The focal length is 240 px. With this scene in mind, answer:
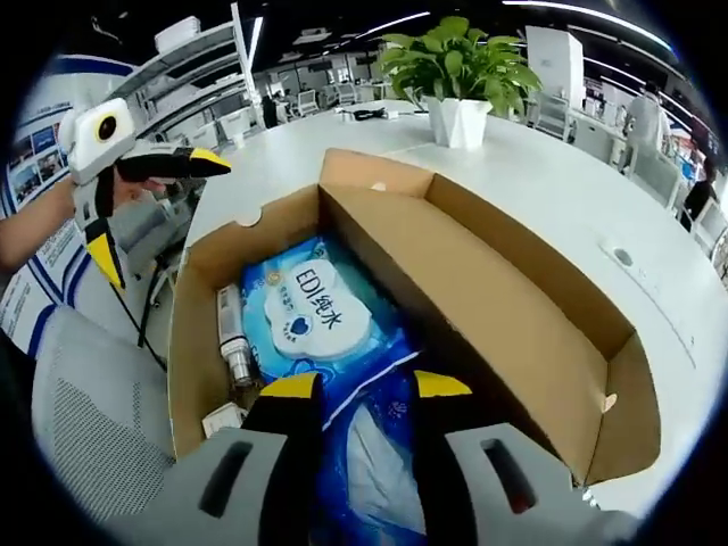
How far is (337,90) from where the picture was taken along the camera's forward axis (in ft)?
14.416

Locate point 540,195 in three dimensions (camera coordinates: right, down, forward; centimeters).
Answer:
(30.5, -13.0, 32.1)

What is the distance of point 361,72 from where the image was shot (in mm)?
4795

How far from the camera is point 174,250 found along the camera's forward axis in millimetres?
1694

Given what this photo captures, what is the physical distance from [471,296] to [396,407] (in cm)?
7.7

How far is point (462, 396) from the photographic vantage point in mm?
77

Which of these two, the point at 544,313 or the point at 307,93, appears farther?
the point at 307,93

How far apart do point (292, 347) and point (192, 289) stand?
0.375 ft

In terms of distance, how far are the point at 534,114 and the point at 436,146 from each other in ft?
9.708

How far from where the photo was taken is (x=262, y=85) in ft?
14.603

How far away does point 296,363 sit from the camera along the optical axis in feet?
0.498

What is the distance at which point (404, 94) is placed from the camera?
1.700ft

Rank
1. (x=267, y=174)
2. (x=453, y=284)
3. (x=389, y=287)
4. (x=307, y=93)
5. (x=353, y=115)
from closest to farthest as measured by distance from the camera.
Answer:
(x=453, y=284) < (x=389, y=287) < (x=267, y=174) < (x=353, y=115) < (x=307, y=93)

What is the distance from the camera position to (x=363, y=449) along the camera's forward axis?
104mm

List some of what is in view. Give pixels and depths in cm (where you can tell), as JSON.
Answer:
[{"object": "shoe box", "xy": [501, 296], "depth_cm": 14.0}, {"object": "small bottle", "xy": [233, 341], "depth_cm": 17.9}, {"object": "potted plant", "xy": [460, 68]}]

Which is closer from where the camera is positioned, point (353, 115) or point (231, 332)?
point (231, 332)

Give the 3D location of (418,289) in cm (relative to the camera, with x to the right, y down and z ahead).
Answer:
(2.7, 1.0, 11.9)

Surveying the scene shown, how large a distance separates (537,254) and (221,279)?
32.2cm
